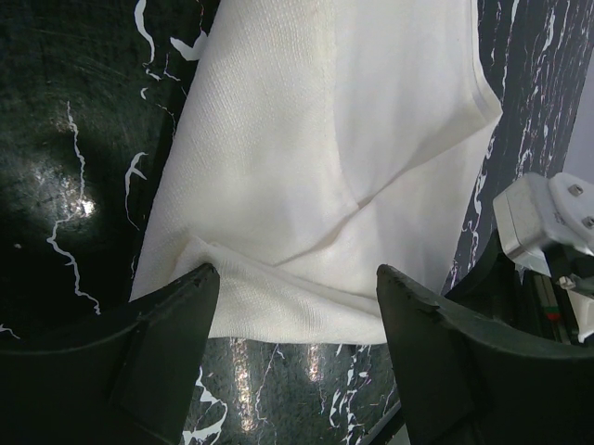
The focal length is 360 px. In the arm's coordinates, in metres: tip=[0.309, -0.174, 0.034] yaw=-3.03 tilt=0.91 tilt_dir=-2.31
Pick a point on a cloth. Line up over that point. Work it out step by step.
Cloth: pixel (339, 120)
Where the gripper would land: (257, 255)
Offset right in the image ≈ 0.053 m
Offset up in the image ≈ 0.058 m
Image right, in the arm's axes = (cos(yaw), sin(yaw)) = (cos(-3.03), sin(-3.03)) = (-0.994, -0.111)
Image up, in the arm's axes = (-sin(yaw), cos(yaw)) = (0.111, -0.994)
Move = offset right × image right + offset up × image up = 0.053 × (-0.994, -0.111) + 0.058 × (0.111, -0.994) = (-0.046, -0.064) m
Goal = tip + move = (0.309, -0.174) + (-0.046, -0.064) = (0.263, -0.238) m
Distance to move = √((-0.046)² + (-0.064)²) = 0.079 m
Lined up already (within 0.02 m)? 0.079 ≥ 0.02, so no
